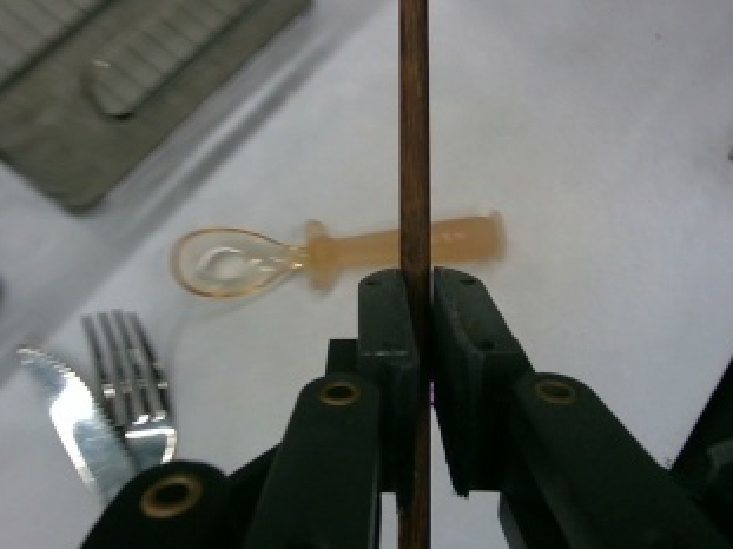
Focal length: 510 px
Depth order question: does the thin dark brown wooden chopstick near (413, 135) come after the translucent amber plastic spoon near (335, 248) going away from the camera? No
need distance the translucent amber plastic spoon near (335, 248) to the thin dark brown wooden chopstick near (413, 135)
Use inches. 4.5 inches
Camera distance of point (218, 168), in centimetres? 21.7 centimetres
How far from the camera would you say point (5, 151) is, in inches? 6.1 inches
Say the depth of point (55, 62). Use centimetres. 14.3 centimetres
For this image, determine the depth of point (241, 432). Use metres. 0.191 metres
